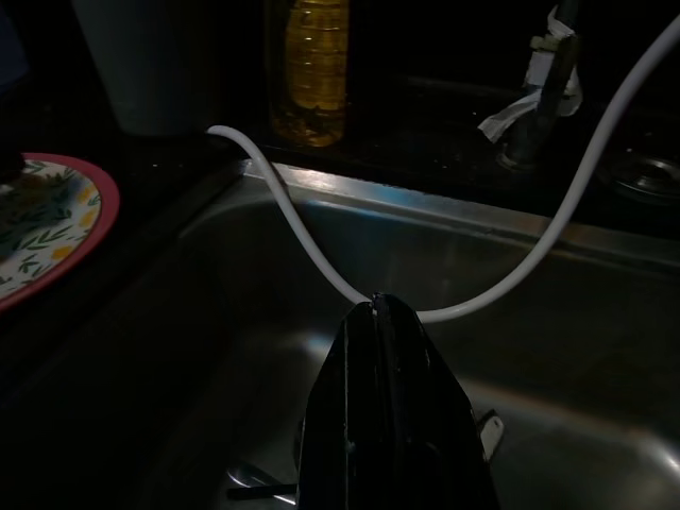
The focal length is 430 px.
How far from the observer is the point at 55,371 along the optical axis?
25.1cm

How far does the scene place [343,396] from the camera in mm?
76

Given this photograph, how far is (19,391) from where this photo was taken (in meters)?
0.233

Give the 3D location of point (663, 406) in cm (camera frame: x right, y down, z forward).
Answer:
(27.8, 13.9, 36.8)

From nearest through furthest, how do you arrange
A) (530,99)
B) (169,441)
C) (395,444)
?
1. (395,444)
2. (530,99)
3. (169,441)

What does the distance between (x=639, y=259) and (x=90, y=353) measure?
38.8cm

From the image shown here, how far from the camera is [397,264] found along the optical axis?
14.80 inches

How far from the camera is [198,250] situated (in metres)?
0.347

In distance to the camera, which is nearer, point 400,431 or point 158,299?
point 400,431

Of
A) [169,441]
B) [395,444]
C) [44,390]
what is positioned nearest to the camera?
[395,444]

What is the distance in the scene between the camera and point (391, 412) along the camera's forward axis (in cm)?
7.0

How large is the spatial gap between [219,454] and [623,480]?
1.146 ft

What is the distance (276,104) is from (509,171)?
8.52 inches

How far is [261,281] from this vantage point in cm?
40.1

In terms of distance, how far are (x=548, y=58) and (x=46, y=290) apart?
0.365 meters

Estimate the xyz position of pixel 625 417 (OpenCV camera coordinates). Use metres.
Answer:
(0.259, 0.156, 0.388)

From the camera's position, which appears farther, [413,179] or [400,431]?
[413,179]

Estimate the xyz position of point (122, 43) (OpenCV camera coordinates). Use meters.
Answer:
(-0.176, -0.163, 0.346)

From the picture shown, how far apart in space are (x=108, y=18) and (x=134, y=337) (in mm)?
247

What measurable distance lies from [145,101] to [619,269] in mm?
409

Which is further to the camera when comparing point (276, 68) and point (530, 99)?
point (276, 68)

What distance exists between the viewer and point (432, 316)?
0.363m

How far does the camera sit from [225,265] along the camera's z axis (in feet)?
1.222
